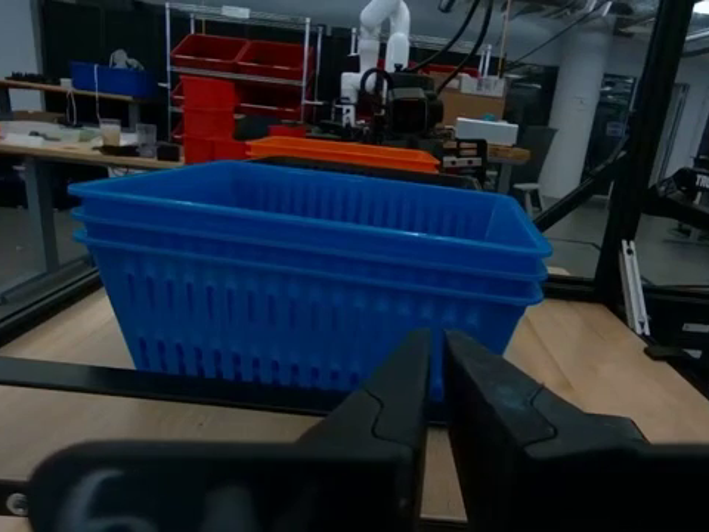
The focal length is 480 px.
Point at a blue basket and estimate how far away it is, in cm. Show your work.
Pixel: (126, 82)
Endpoints: (71, 74), (156, 86)
Apparent span = sqrt((156 - 71)^2 + (86 - 74)^2) = 86 px
Real span: about 70.1 cm
Distance = focal length * real span / apparent span = 480 * 70.1 / 86 = 391.3 cm
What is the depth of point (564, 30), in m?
5.010
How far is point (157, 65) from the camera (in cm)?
442.2
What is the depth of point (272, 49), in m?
4.256
